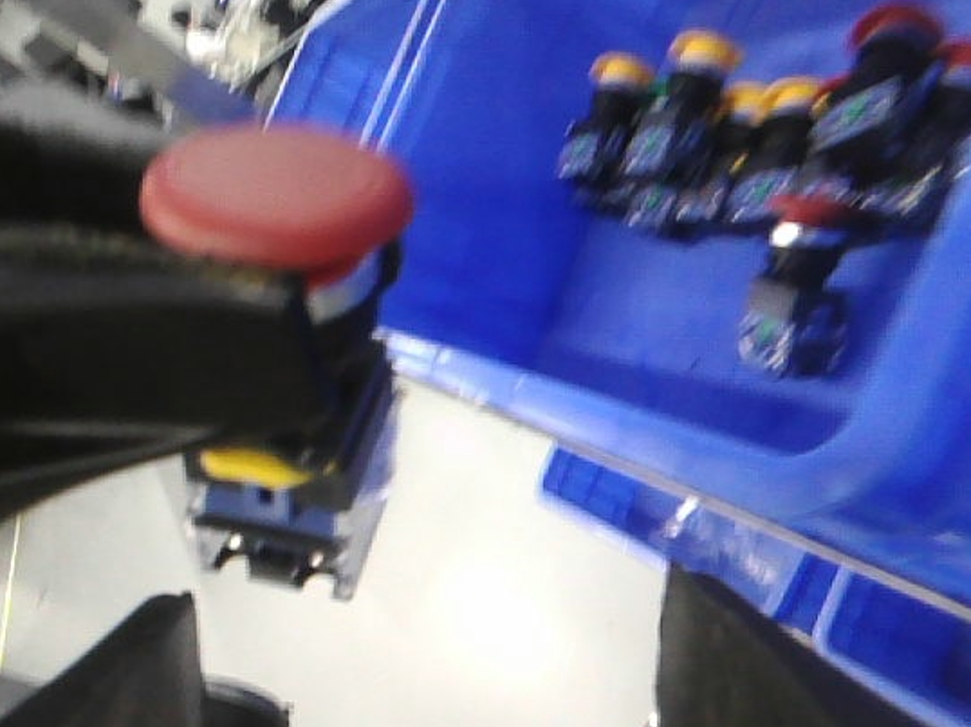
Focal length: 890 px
In gripper coordinates, the offset from the fingertips to the red button near (x=286, y=195) is 0.8 inches to the left, 2.1 inches up and 1.2 inches forward.
